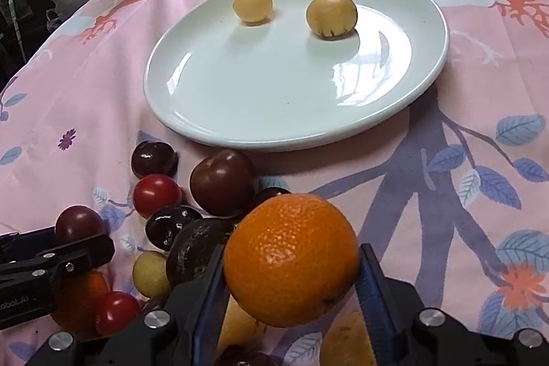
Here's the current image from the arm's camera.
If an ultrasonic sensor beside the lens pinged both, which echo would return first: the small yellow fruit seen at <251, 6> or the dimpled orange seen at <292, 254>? the dimpled orange
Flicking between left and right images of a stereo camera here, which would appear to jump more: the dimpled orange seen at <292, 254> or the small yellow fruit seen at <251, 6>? the dimpled orange
